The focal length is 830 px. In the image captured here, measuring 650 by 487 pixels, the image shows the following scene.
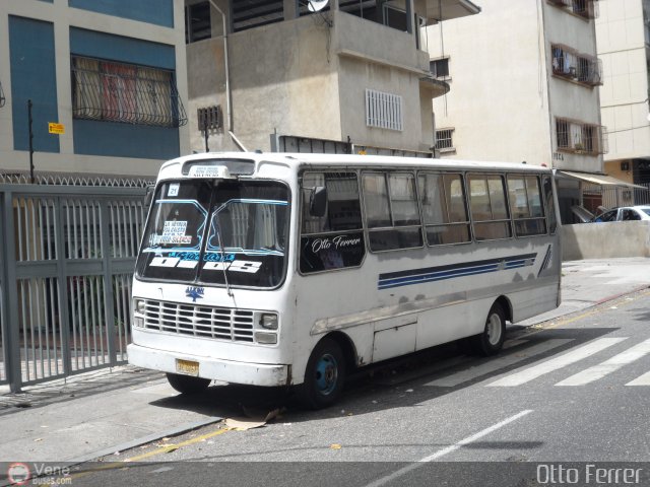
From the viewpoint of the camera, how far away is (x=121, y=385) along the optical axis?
1069 centimetres

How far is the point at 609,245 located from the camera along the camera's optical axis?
30.9 m

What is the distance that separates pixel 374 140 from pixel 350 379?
15.3 meters

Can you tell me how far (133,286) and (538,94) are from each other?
95.1 feet

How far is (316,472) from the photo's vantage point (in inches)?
263

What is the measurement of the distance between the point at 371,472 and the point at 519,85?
31.4m

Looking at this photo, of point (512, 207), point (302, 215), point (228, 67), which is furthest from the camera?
point (228, 67)

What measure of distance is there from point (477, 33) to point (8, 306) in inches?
1203

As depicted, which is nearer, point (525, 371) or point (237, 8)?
point (525, 371)

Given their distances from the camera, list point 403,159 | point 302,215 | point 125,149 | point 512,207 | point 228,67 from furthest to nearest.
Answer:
point 228,67 > point 125,149 > point 512,207 > point 403,159 > point 302,215

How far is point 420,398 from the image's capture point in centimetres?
951

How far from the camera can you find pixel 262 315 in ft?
27.7

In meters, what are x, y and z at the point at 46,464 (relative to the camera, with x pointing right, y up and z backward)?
(-2.47, -1.96, -7.32)

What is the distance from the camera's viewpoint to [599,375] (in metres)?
10.1

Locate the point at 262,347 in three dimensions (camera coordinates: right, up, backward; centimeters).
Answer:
(-63, -106, -841)

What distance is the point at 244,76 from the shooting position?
1018 inches

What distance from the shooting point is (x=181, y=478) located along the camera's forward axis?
677 cm

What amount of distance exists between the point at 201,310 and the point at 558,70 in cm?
3060

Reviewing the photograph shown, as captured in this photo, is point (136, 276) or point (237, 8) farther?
point (237, 8)

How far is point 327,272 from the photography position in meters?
8.98

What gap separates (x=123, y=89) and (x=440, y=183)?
9452 millimetres

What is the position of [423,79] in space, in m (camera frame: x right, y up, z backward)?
(3.31, 5.54, -27.92)

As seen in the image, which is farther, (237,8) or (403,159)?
(237,8)
